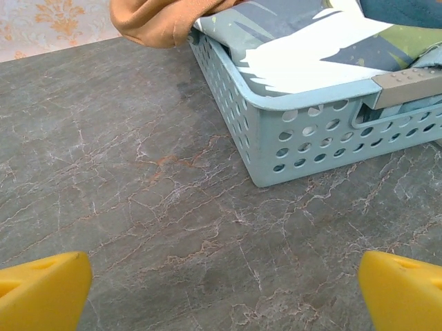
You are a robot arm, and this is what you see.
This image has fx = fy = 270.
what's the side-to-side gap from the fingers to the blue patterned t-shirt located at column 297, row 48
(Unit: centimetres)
3.9 right

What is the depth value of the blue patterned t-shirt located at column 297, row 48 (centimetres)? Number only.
14.4

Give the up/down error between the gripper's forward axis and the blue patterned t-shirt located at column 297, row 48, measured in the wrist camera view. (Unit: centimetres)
6.5 up

